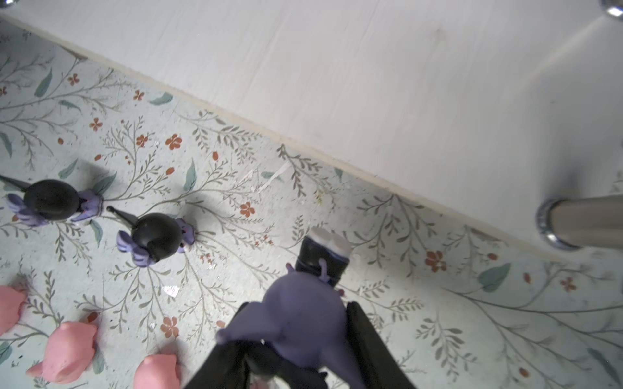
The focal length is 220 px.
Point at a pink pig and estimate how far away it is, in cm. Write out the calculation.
Pixel: (70, 351)
Opposite edges: (48, 341), (86, 366)
Size in the image = √((86 − 48)² + (366 − 341)²) = 45 px
True size ≈ 3.7 cm
Distance from the camera = focal length × true size ÷ size in the image = 220 × 3.7 ÷ 45 = 18.1 cm
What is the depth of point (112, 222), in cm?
22.2
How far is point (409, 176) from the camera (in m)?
0.144
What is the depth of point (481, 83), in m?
0.150
